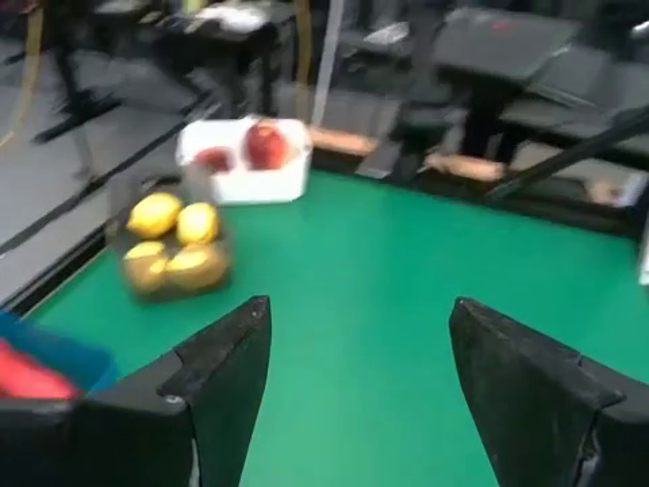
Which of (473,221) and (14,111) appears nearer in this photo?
(473,221)

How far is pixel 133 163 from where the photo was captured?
2.45 meters

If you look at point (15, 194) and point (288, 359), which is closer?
point (288, 359)

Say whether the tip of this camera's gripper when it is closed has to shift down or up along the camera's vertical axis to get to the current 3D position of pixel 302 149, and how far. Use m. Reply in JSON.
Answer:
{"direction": "up", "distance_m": 0.176}

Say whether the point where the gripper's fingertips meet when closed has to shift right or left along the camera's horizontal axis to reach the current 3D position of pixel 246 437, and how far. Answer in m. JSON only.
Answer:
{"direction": "left", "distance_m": 0.024}

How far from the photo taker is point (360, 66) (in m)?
1.07

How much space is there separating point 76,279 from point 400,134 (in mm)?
543

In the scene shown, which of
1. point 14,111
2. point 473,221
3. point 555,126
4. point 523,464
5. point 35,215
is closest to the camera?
point 523,464

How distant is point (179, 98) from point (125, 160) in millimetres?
751

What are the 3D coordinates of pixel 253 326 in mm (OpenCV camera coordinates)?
(-15, 17, 91)

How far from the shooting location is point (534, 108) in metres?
1.00

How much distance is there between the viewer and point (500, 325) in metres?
0.09

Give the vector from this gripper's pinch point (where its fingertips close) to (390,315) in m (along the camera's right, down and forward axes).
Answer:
(0.072, 0.069, 0.431)

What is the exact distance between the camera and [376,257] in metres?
0.63

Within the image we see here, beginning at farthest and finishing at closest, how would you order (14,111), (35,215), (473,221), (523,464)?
(14,111)
(35,215)
(473,221)
(523,464)

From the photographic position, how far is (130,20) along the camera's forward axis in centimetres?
203.5

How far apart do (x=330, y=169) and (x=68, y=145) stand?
2.39 meters

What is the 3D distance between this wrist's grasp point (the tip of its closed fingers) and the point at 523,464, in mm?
47

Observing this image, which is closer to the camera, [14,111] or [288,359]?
[288,359]

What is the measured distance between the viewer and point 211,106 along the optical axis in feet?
9.21

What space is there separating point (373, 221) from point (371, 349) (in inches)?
10.11

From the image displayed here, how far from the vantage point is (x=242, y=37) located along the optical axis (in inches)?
79.65

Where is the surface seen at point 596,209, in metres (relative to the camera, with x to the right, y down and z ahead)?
(0.465, -0.059, 0.750)

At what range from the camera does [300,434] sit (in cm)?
41.5

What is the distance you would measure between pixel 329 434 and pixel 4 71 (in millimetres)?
4048

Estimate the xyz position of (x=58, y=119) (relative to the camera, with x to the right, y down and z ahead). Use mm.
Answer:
(-1750, -814, 2836)

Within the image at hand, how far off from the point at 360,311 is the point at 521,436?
1.548 ft
